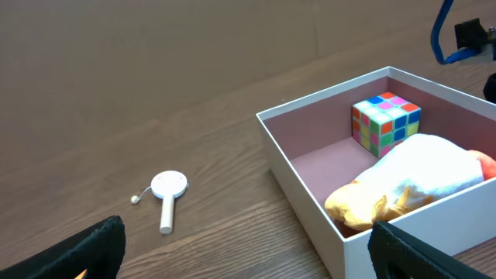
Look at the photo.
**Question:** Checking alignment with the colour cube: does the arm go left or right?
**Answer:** right

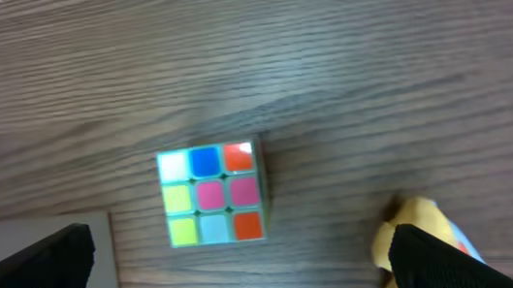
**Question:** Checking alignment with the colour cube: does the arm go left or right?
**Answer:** left

